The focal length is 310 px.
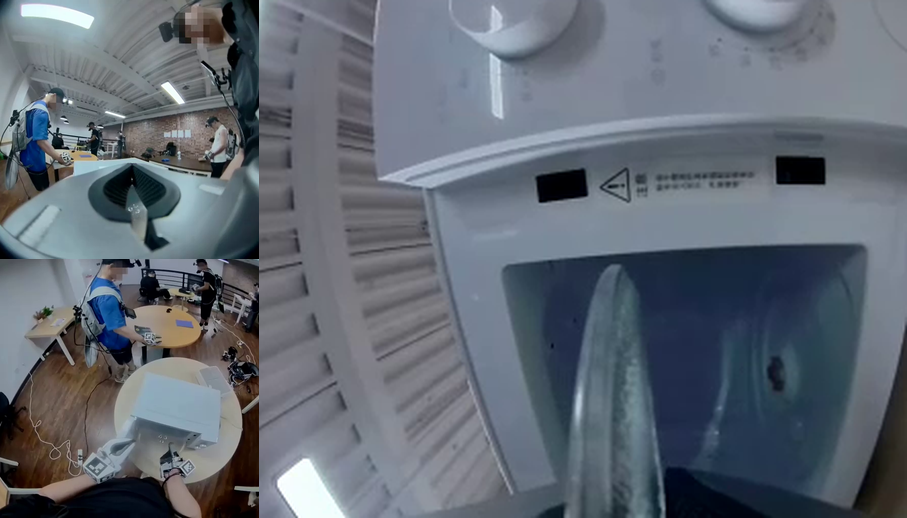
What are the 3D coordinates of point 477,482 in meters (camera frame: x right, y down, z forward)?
(-1.131, 2.060, 2.505)

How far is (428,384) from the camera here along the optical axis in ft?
7.661

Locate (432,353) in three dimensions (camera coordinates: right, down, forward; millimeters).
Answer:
(-1287, 732, 2466)

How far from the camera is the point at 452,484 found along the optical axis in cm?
222.5

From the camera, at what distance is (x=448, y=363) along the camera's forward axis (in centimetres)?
261.3

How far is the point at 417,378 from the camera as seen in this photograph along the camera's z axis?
2.260 m

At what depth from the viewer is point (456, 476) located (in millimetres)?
2300

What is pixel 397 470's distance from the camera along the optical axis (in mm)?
1592

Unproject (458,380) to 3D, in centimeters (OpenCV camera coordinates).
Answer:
(-118.1, 105.4, 268.5)

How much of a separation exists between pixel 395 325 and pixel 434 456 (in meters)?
1.092

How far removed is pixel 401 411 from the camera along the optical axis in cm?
202.7

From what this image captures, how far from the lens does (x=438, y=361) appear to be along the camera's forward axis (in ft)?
8.215

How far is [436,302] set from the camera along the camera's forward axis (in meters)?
2.630
